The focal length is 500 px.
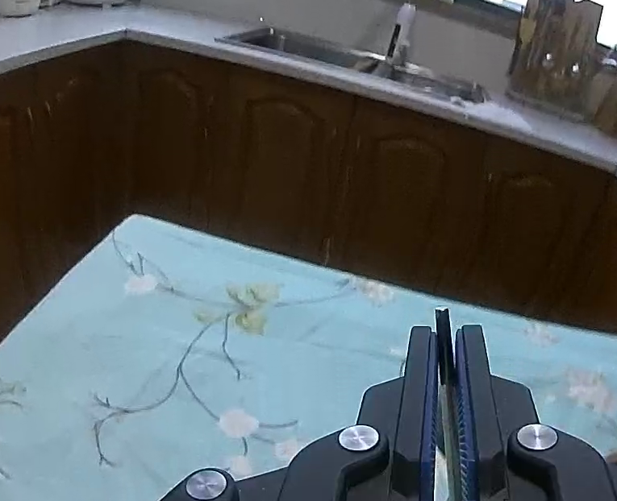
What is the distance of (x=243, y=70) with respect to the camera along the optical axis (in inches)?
47.95

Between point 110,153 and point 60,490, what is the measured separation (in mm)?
1315

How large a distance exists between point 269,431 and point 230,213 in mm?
1132

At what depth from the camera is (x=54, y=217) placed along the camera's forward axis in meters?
1.263

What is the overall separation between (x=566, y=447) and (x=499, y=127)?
1.199m

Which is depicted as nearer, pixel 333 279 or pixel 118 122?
pixel 333 279

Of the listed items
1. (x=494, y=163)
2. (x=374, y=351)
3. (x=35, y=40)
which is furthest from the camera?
(x=494, y=163)

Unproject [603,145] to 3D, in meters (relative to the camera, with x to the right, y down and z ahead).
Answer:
(0.866, -0.312, 1.269)

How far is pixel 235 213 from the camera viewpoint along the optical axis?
1406mm

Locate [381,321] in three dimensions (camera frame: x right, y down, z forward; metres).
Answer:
(0.063, 0.064, 0.438)

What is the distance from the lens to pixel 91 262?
0.426m

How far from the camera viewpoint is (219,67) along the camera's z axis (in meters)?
1.228

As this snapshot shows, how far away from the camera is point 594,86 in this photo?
1393mm

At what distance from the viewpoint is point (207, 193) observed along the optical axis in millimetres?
1396

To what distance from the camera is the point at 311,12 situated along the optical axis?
165.1cm

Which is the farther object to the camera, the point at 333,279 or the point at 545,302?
the point at 545,302

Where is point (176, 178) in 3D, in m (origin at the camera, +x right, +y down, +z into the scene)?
(-0.388, -0.197, 1.394)

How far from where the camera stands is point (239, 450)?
298mm

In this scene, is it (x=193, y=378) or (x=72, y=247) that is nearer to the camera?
(x=193, y=378)

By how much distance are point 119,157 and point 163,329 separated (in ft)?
3.833

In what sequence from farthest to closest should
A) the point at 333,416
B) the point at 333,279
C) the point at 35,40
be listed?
the point at 35,40 > the point at 333,279 > the point at 333,416

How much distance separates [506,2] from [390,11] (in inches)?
17.59

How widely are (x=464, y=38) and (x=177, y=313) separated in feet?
5.045
